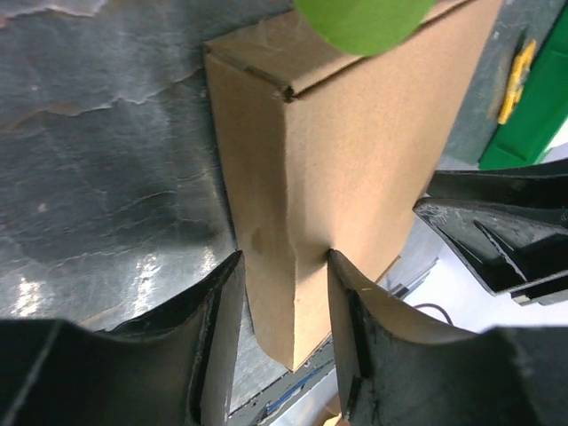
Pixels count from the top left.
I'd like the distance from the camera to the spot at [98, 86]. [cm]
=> approximately 8.0 centimetres
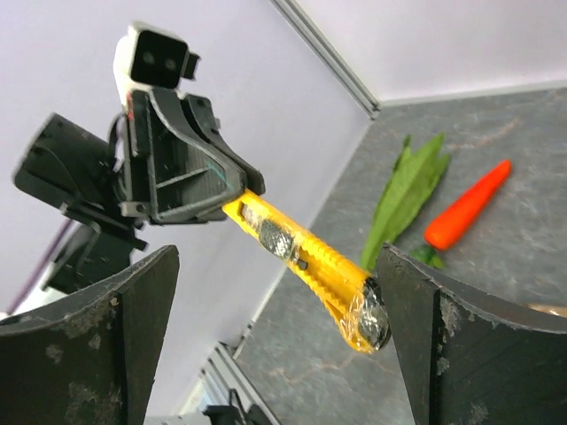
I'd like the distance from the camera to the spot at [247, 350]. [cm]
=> approximately 75.2 centimetres
